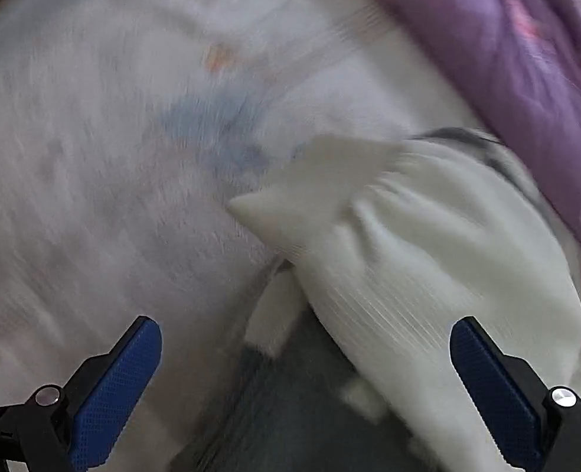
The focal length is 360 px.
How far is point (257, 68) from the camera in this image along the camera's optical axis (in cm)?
35.8

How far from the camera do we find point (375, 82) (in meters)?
0.40

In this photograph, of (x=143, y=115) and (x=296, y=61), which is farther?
(x=296, y=61)

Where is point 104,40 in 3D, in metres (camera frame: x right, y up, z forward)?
(-0.204, 0.207, 0.312)

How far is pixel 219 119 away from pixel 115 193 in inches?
4.84

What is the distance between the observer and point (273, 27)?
37.3 centimetres

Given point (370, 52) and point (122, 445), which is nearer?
point (122, 445)

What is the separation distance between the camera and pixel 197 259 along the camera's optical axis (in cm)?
30.5

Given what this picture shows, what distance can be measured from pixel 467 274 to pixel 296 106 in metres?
0.26

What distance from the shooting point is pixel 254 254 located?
1.048ft

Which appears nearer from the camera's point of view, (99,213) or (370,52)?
(99,213)

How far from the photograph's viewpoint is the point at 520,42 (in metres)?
0.40

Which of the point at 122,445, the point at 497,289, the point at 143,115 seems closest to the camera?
the point at 497,289

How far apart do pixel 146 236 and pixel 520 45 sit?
0.55 meters

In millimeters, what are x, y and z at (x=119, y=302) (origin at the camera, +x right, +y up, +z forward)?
(-145, -58, 280)

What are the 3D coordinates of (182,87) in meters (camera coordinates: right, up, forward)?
(-0.109, 0.147, 0.330)

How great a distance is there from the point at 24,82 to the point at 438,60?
1.730ft

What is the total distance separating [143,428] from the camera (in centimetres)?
27.0

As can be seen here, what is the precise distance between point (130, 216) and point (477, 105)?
46.0cm

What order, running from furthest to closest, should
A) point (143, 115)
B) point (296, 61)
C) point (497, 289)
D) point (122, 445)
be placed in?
point (296, 61) → point (143, 115) → point (122, 445) → point (497, 289)

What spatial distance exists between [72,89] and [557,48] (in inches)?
28.45

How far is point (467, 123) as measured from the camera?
0.43 m

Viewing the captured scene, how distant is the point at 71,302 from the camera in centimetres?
26.8
